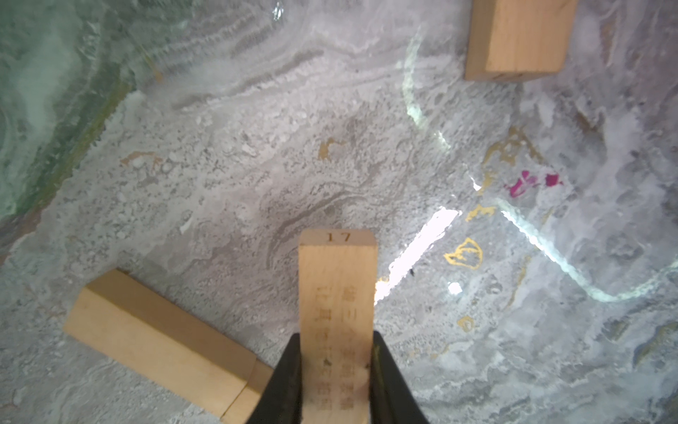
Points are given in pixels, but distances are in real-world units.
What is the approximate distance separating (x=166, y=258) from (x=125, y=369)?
65mm

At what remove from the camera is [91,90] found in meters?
0.088

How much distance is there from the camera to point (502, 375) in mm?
122

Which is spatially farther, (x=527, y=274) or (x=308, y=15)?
(x=527, y=274)

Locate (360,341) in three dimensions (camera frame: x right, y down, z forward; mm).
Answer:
(8, 42, 80)

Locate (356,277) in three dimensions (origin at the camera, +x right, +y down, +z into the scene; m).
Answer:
(0.006, 0.020, 0.074)

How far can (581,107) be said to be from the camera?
0.090 metres

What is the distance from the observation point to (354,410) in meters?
0.085

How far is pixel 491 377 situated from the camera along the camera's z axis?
0.401ft

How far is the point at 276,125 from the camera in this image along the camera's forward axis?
0.300 feet

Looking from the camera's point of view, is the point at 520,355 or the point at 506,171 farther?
the point at 520,355

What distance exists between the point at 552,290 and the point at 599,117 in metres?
0.071

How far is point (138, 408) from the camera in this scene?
12.6cm

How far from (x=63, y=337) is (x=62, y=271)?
3.4 centimetres

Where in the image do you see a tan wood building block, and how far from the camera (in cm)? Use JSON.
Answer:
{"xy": [337, 286], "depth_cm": 7.5}

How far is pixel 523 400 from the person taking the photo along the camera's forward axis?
0.414 feet

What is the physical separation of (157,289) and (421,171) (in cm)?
12.6
